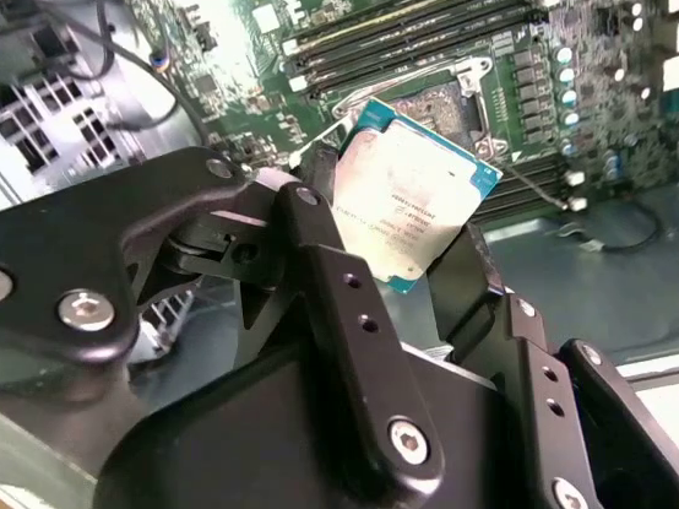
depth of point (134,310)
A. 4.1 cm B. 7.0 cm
B
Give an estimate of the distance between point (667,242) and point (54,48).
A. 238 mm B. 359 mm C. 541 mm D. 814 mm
B
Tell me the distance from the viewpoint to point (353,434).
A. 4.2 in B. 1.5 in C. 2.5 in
C
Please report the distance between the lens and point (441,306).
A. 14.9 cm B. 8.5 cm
A
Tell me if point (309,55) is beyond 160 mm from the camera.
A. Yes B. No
A
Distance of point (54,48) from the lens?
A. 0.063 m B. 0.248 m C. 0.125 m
B
